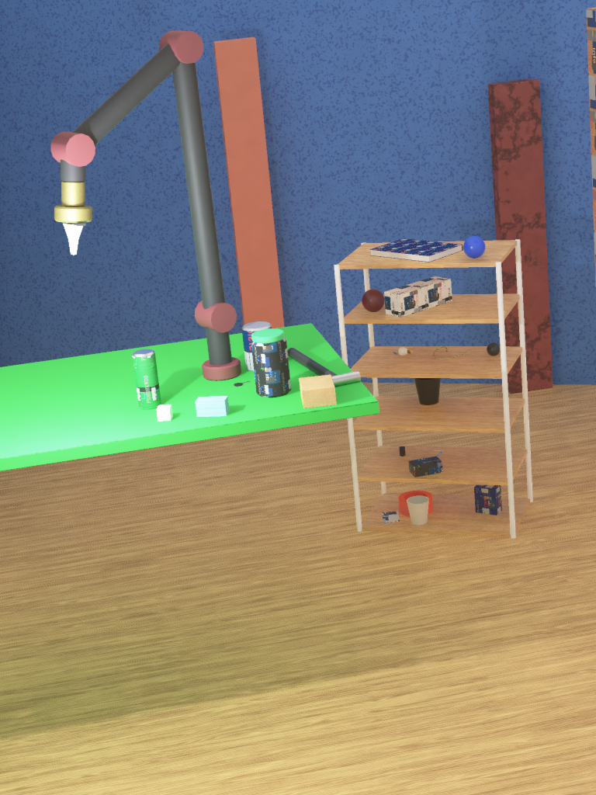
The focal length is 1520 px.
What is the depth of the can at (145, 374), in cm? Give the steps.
Real size ≈ 13.8 cm
Edges: (143, 350), (150, 408)
Apparent size = √((150 − 143)² + (408 − 350)²) = 58 px
Depth = focal length × real size / apparent size = 1520 × 13.8 / 58 = 361.7 cm
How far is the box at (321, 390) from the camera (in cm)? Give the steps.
Real size ≈ 7.7 cm
Edges: (300, 393), (334, 389)
Apparent size = √((334 − 300)² + (393 − 389)²) = 34 px
Depth = focal length × real size / apparent size = 1520 × 7.7 / 34 = 344.2 cm
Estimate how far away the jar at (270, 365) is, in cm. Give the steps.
Real size ≈ 15.6 cm
Edges: (267, 329), (274, 396)
Apparent size = √((274 − 267)² + (396 − 329)²) = 67 px
Depth = focal length × real size / apparent size = 1520 × 15.6 / 67 = 353.9 cm
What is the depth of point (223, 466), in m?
5.629
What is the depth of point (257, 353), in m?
3.502
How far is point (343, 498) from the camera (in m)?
5.214
